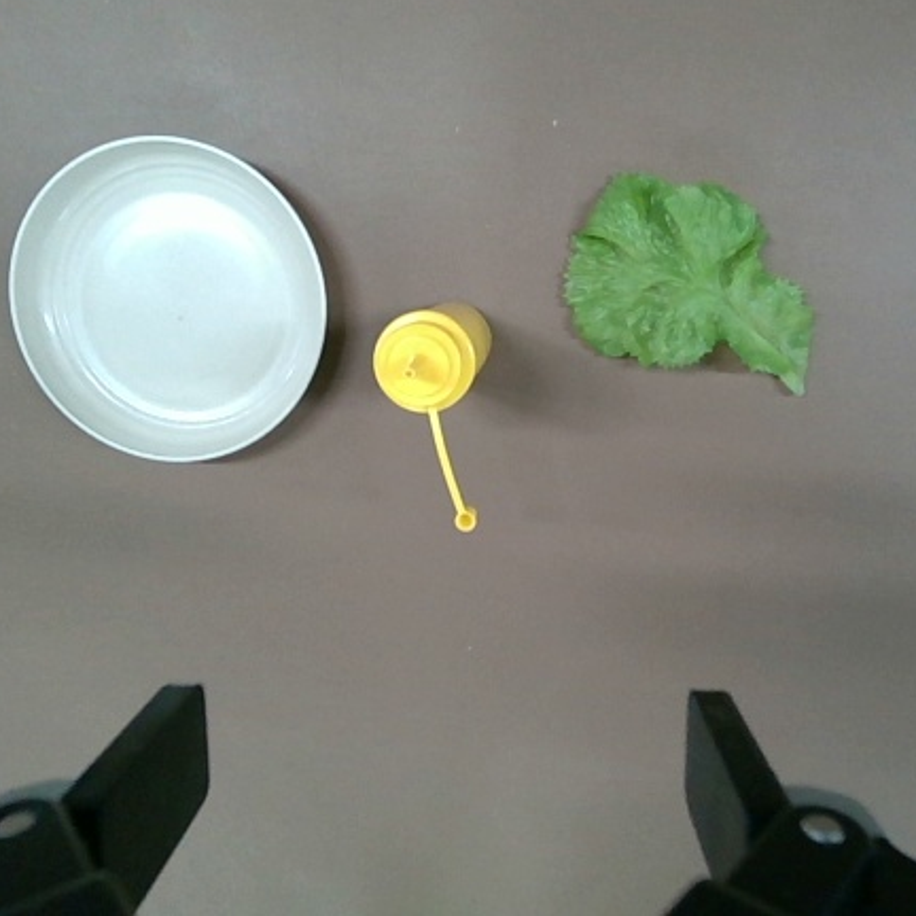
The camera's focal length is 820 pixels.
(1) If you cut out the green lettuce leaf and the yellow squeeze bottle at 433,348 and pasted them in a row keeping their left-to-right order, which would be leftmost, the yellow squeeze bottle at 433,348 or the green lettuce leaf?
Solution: the yellow squeeze bottle
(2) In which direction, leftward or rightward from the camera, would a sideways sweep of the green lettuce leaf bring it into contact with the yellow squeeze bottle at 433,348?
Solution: leftward
